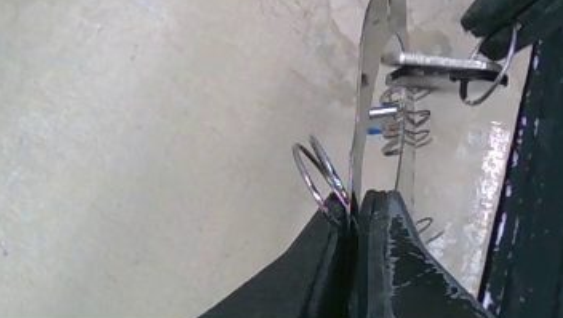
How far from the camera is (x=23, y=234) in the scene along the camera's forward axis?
37.1 centimetres

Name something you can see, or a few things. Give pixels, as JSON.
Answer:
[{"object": "silver key", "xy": [440, 72]}]

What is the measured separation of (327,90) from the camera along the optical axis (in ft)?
1.327

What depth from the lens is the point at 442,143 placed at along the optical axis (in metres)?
0.400

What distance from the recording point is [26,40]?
0.403 m

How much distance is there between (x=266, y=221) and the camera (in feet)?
1.243

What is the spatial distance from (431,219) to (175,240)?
138 mm

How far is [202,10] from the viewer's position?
0.415 meters

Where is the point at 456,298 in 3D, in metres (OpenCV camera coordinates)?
(0.023, 0.018, 0.089)

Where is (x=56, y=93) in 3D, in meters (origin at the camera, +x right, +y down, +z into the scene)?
(-0.119, -0.037, 0.395)

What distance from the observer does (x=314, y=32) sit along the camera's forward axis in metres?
0.416

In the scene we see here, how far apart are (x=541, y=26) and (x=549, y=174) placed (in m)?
0.306

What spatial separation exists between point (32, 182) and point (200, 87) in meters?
0.098

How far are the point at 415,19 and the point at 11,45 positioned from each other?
0.232 metres

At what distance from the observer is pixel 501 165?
0.398m

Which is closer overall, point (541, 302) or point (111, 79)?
point (541, 302)

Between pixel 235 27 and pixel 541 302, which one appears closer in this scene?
pixel 541 302

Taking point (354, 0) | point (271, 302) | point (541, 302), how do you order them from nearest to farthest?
1. point (271, 302)
2. point (541, 302)
3. point (354, 0)
